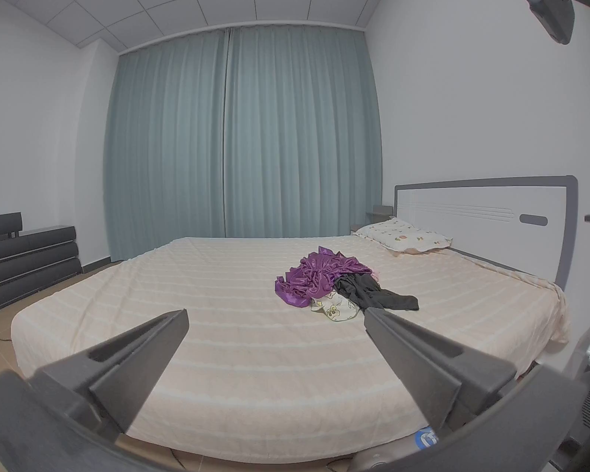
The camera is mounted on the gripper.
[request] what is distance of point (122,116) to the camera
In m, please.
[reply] About 1.53m from the camera.
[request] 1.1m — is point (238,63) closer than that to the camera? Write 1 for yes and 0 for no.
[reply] 0
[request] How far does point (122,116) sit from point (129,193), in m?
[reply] My estimate is 1.01m.
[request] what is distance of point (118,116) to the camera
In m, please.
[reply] Approximately 1.52m.
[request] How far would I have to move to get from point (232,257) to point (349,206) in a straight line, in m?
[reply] Just about 1.43m.
